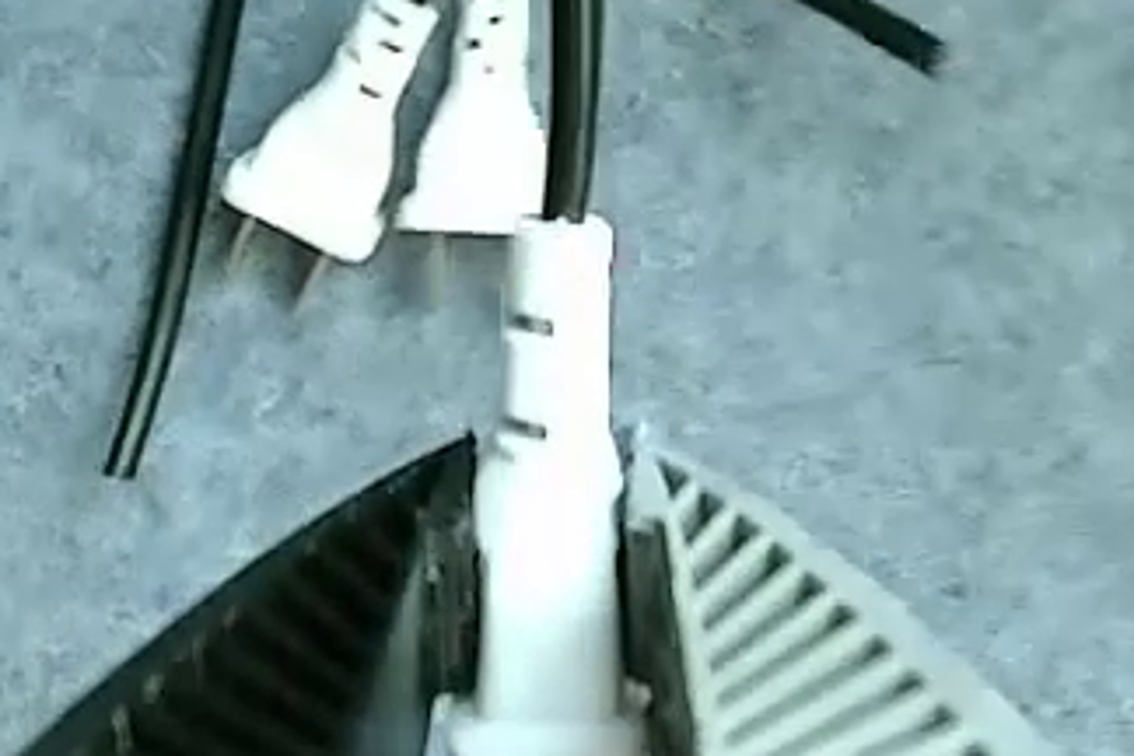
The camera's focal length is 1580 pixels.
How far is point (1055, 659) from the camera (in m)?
0.272
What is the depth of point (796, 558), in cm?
11.4
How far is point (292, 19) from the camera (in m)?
0.238
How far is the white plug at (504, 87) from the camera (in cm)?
23.5
